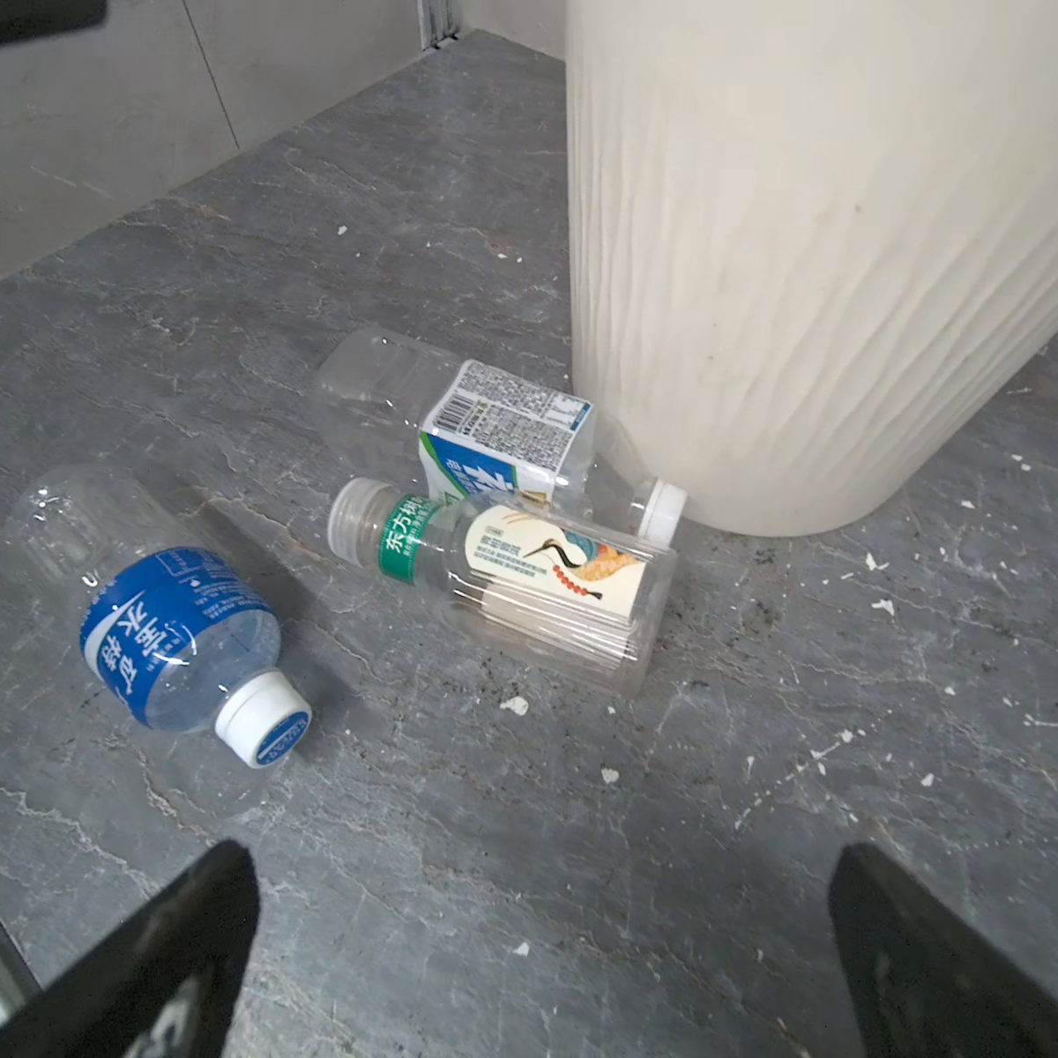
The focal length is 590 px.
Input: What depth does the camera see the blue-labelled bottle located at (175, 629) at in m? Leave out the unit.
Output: 0.233
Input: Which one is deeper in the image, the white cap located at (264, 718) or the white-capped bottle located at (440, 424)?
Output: white-capped bottle
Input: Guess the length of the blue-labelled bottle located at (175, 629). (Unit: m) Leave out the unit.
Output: 0.163
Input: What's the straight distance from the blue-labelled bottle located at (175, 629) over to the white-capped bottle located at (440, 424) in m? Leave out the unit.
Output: 0.136
